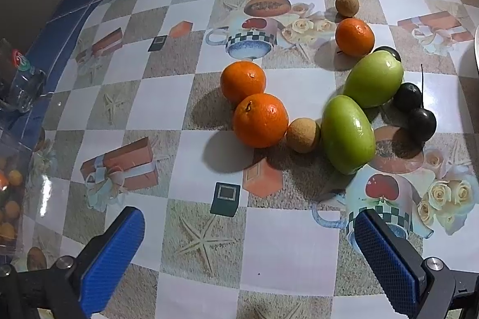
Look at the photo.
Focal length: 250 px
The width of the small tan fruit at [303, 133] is 1 inch.
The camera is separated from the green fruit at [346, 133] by 6 inches.
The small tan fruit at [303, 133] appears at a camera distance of 7 inches.
